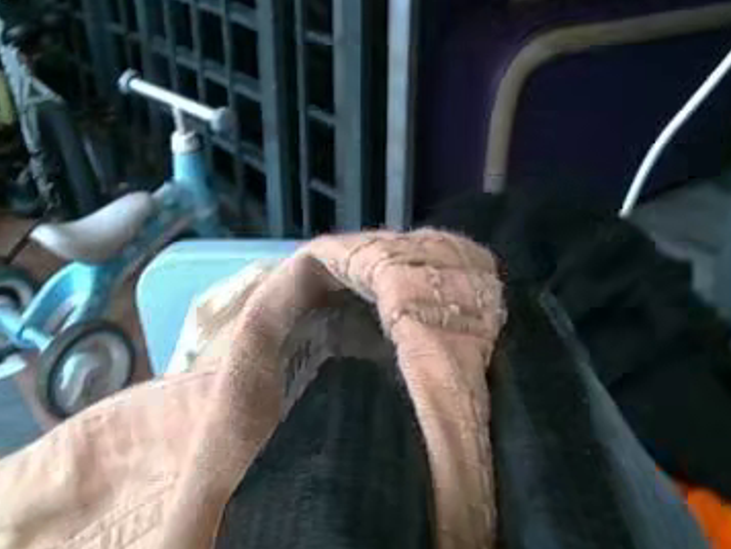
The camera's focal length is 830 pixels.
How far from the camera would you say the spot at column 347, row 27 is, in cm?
132.2 cm
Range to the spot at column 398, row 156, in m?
1.473 m
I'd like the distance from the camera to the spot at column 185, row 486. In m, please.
0.097 m
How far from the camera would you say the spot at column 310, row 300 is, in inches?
3.7 in
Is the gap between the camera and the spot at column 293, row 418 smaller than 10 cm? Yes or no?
Yes
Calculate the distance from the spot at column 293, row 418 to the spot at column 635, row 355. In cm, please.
34.9 cm
